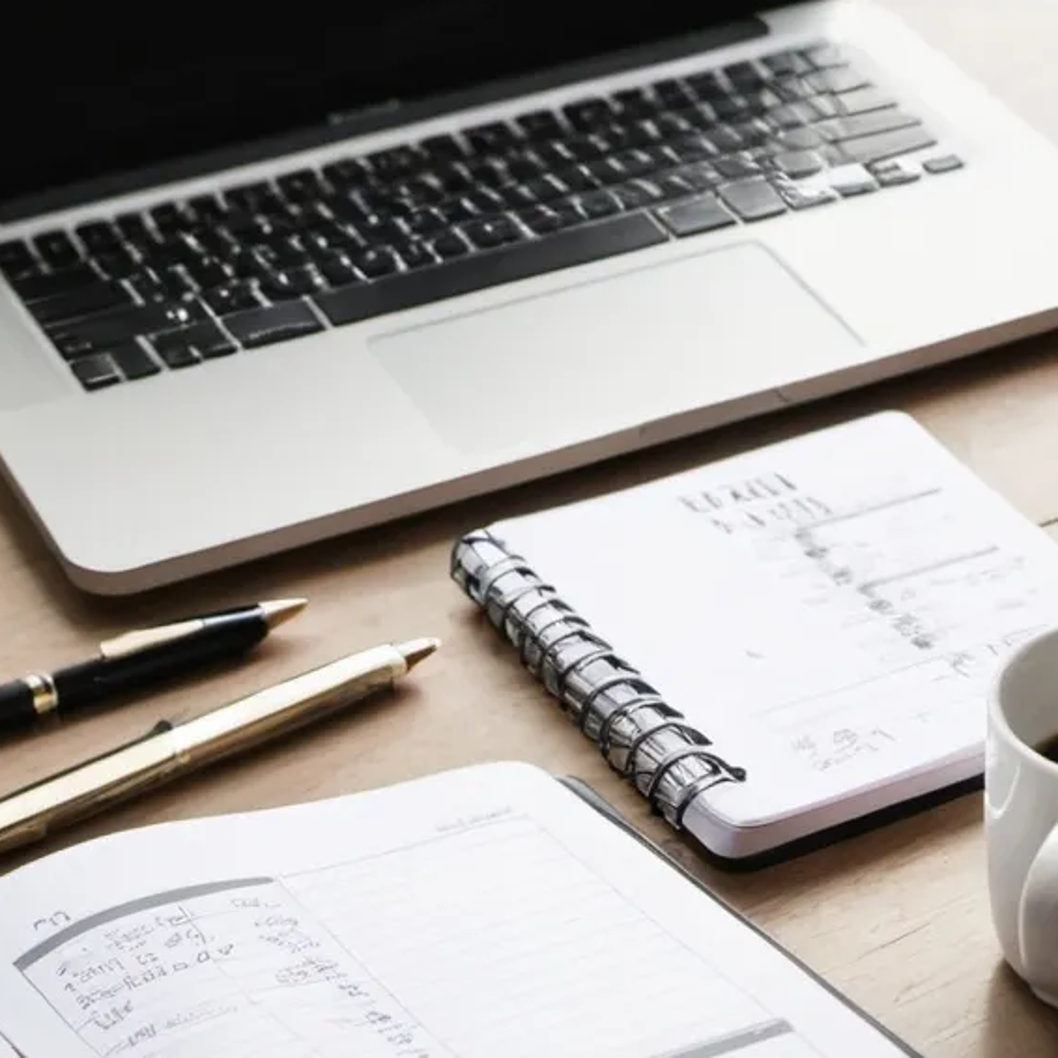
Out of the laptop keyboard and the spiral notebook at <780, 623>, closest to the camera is the spiral notebook.
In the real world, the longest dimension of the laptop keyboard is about 10.0 inches.
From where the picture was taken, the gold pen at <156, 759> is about 35.6 inches away.
